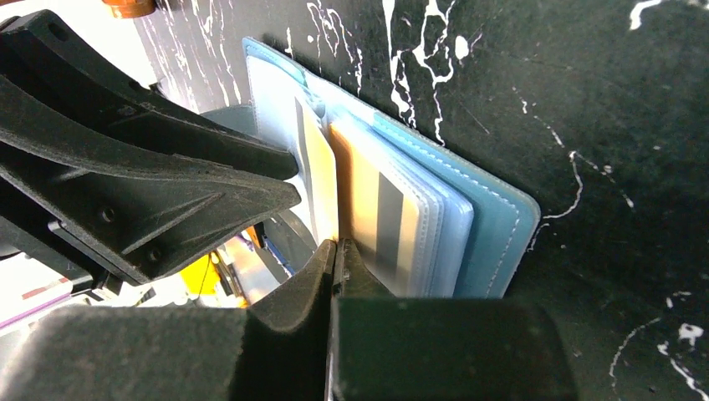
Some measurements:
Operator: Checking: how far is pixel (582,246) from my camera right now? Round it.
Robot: Roughly 0.08 m.
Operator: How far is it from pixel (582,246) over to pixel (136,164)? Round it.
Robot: Roughly 0.15 m.
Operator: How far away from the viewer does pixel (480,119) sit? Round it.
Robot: Roughly 0.09 m.
